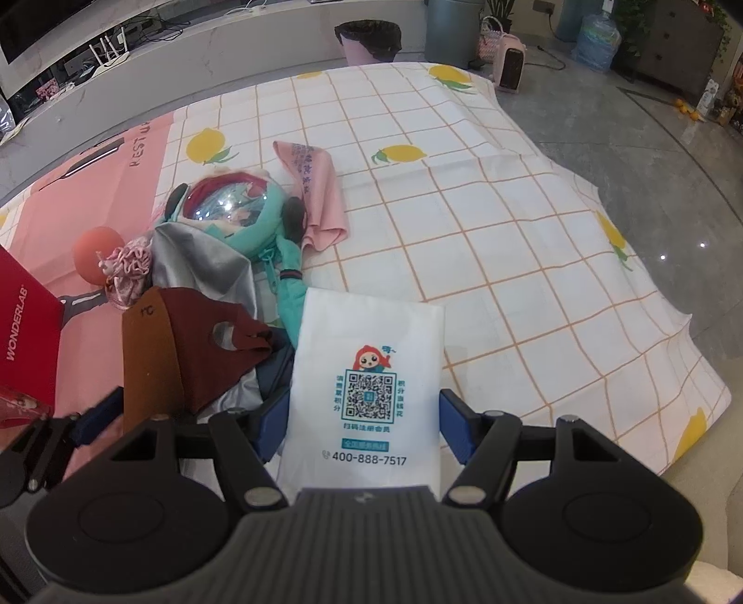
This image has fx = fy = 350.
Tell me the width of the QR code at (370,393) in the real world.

0.8 inches

